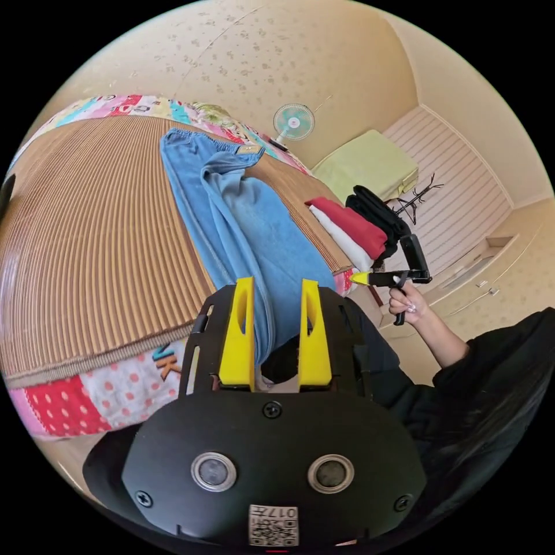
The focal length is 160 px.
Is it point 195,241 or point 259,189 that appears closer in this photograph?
point 195,241

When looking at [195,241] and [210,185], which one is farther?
[210,185]

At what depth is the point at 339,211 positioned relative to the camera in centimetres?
63.0

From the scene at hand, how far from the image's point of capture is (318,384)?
60mm

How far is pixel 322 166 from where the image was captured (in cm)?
168.4

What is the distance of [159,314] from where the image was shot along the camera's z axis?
14.0cm

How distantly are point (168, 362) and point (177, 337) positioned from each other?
0.028 metres

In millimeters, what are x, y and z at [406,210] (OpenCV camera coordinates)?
(1547, -905, 1521)

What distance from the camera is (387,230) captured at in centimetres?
67.8

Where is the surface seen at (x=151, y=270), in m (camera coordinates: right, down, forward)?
(-0.150, -0.016, 0.154)

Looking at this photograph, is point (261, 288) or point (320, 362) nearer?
point (320, 362)

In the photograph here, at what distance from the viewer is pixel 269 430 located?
40mm

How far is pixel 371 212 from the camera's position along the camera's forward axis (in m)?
0.712

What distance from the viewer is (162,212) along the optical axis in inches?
7.83

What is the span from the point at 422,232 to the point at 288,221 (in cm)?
214.2

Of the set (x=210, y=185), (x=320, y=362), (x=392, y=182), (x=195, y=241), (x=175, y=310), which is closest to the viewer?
(x=320, y=362)

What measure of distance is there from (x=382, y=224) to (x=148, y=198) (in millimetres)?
890

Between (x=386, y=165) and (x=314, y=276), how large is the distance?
1947 millimetres

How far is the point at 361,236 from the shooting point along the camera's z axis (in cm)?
59.1

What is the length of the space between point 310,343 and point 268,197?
0.414 meters

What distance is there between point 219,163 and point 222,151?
2.78 inches

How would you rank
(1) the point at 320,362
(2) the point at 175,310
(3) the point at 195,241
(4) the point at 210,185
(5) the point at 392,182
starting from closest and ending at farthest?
(1) the point at 320,362
(2) the point at 175,310
(3) the point at 195,241
(4) the point at 210,185
(5) the point at 392,182

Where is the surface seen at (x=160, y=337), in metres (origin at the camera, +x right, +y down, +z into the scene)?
(-0.119, 0.053, 0.131)
